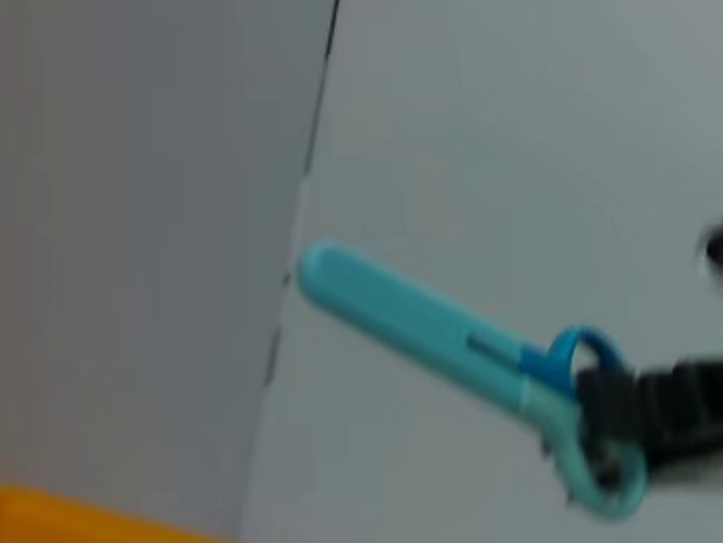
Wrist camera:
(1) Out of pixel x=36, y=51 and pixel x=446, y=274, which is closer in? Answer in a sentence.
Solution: It's pixel x=36, y=51.
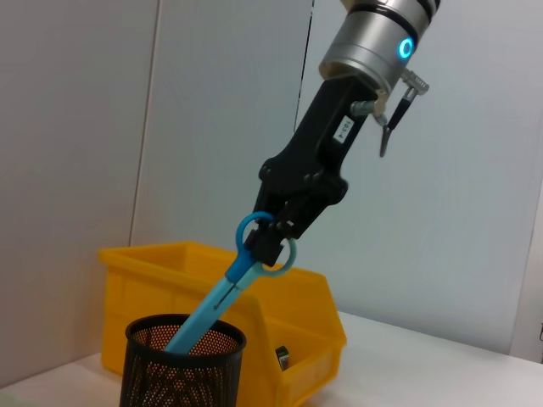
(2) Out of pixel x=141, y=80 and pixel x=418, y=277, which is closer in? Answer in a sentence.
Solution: It's pixel x=141, y=80.
